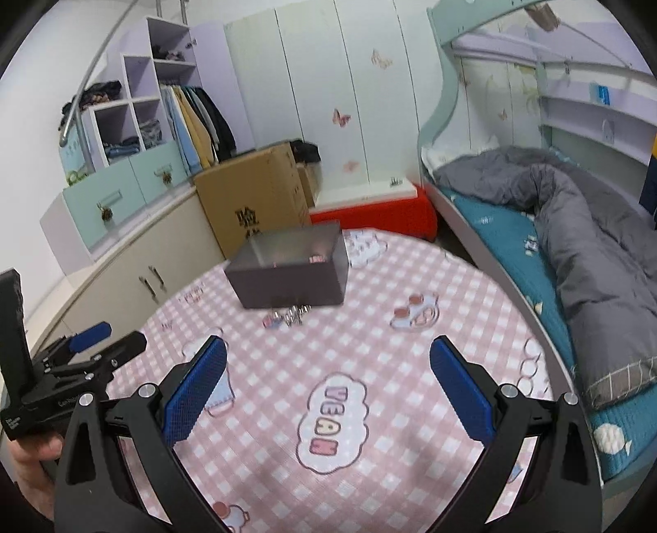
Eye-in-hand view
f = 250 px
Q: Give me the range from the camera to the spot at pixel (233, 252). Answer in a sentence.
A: From the look of it, the spot at pixel (233, 252) is 127.0 cm from the camera.
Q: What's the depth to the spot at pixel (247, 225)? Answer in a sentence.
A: The picture puts the spot at pixel (247, 225) at a depth of 117.7 cm.
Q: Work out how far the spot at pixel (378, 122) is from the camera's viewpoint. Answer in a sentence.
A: From the look of it, the spot at pixel (378, 122) is 147.0 cm from the camera.
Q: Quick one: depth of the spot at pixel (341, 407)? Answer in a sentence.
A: The spot at pixel (341, 407) appears at a camera distance of 19.6 cm.
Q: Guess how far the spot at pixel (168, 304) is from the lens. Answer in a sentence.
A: Along the camera's viewing axis, the spot at pixel (168, 304) is 39.1 cm out.
